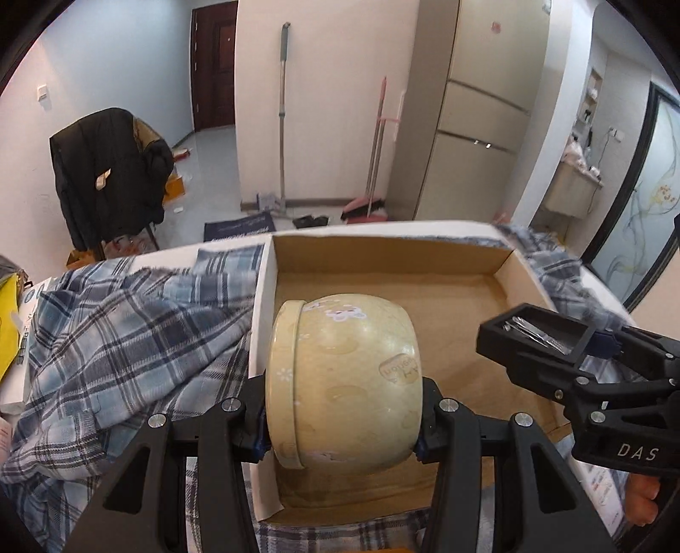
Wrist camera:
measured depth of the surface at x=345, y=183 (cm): 153.9
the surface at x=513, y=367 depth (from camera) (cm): 11.2
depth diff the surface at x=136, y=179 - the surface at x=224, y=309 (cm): 63.0
